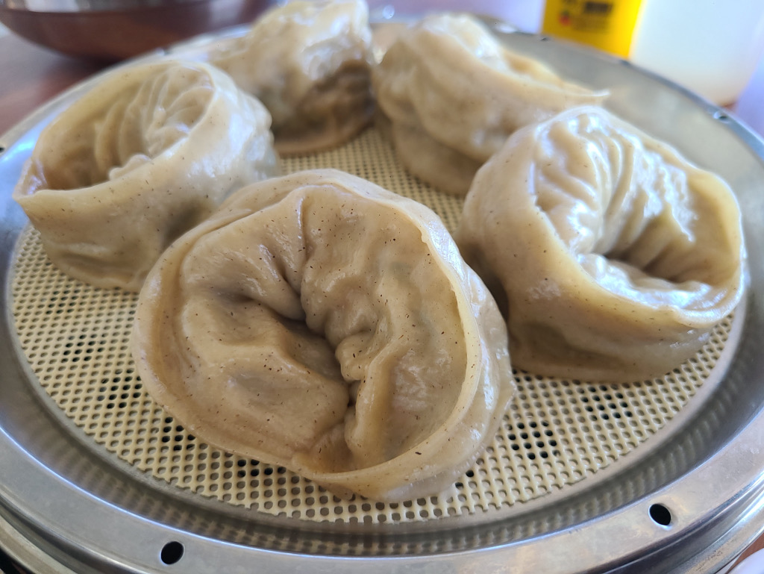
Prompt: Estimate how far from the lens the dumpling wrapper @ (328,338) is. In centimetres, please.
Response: 18.8 cm.

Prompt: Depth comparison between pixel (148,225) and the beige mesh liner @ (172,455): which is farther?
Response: Pixel (148,225).

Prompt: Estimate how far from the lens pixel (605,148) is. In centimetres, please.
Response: 20.5 cm.

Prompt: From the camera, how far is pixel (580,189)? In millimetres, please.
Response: 195 mm.

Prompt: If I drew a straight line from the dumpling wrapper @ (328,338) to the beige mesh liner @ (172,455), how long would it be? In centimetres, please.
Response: 4.7 cm.

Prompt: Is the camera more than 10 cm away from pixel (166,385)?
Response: Yes.

